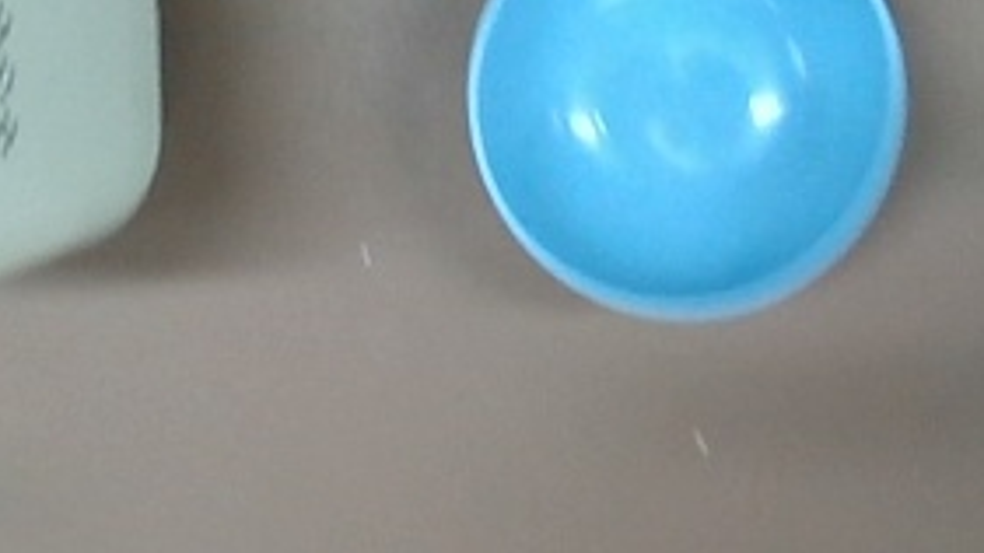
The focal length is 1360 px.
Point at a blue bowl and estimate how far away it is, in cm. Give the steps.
Pixel: (688, 54)
Opposite edges: (470, 96), (905, 96)
Span in pixels = 905 - 470 = 435 px
Real span: about 13.9 cm
Depth = focal length * real span / span in pixels = 1360 * 13.9 / 435 = 43.5 cm
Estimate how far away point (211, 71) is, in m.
0.479
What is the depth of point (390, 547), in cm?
51.5
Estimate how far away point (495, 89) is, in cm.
44.5
